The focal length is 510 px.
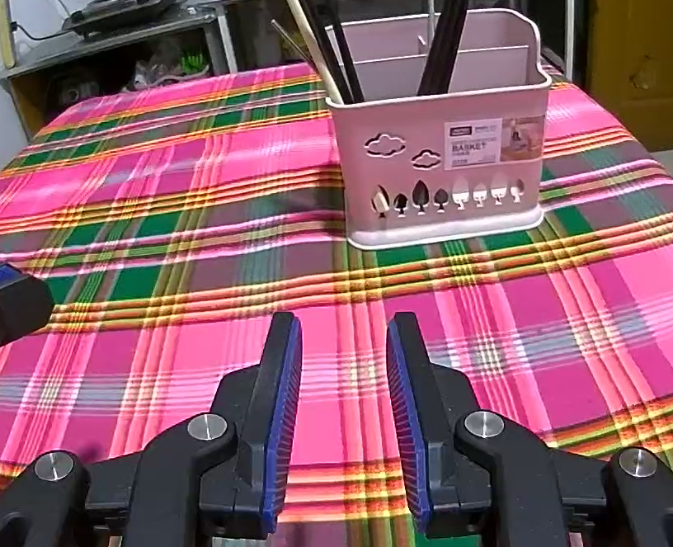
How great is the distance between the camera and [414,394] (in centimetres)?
9.4

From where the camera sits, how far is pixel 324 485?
23.3 cm

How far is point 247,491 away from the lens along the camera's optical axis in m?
0.07

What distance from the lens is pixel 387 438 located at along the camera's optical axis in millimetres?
249

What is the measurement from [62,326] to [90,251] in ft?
0.29

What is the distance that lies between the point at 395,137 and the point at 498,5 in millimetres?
1489

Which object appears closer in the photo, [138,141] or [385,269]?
[385,269]

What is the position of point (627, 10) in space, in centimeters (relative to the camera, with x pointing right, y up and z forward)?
(93.8, 80.6, 126.3)

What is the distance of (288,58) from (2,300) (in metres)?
1.64

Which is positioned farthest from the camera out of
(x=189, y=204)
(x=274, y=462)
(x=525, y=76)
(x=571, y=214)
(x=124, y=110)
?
(x=124, y=110)

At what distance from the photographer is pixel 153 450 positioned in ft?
0.25

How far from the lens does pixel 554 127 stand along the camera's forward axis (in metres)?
0.45

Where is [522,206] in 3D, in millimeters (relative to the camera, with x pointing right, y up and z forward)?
(134, 46, 347)

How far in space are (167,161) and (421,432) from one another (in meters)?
0.49

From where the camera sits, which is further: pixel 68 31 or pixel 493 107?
pixel 68 31

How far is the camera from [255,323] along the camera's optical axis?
1.062ft

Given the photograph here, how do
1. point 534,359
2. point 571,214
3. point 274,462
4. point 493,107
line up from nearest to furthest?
point 274,462
point 534,359
point 493,107
point 571,214

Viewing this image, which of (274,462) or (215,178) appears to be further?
(215,178)

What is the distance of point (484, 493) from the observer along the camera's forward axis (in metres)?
0.07

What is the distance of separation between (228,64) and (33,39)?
0.77 m

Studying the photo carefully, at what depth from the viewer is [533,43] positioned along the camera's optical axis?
11.93 inches

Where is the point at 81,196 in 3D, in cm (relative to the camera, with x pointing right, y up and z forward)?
(-26.9, 7.4, 48.2)

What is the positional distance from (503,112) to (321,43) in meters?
0.12
